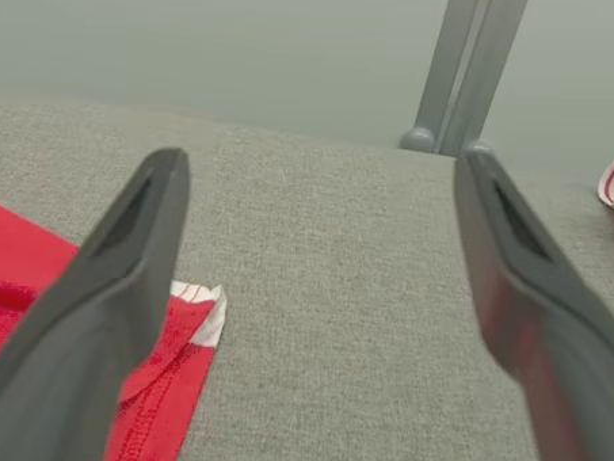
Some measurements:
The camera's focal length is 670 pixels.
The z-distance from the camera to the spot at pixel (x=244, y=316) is 28.6cm.
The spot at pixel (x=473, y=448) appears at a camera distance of 25.5cm.
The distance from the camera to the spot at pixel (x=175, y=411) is 24.3cm.
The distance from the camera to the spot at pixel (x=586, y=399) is 6.9cm.
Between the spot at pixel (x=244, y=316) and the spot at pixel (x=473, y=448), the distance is 10.1cm.
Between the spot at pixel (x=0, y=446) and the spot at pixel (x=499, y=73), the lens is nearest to the spot at pixel (x=0, y=446).
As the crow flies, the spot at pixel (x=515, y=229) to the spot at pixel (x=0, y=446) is 6.5cm.
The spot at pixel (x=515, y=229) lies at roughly 8.9cm from the camera.
